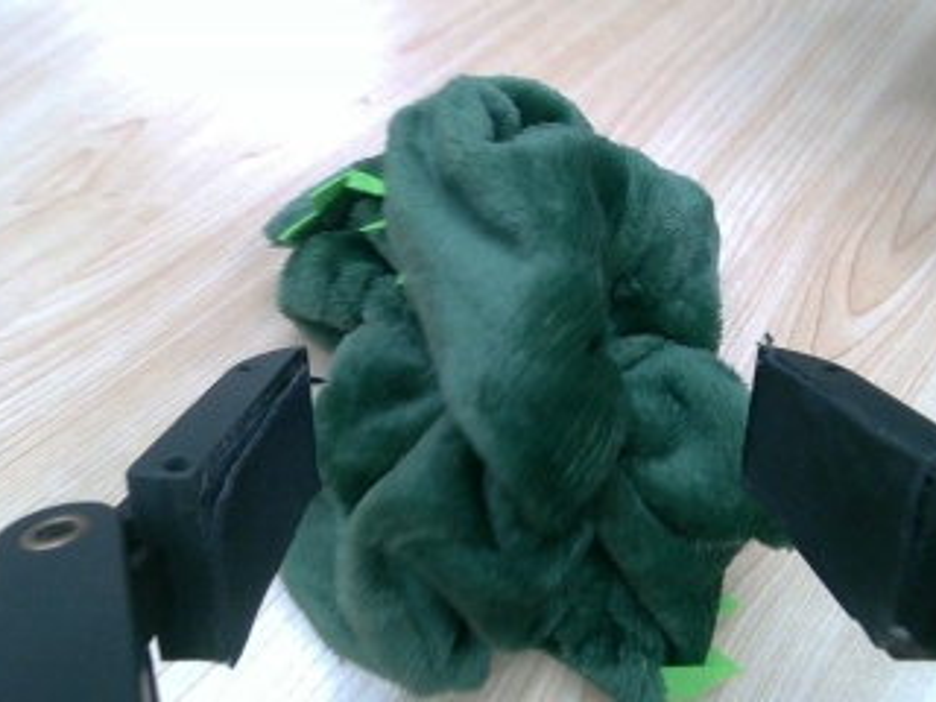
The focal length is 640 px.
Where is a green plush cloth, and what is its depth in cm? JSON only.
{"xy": [530, 519], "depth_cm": 11.7}
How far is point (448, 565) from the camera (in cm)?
12.3
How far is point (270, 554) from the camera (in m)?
0.08
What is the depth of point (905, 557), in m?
0.07
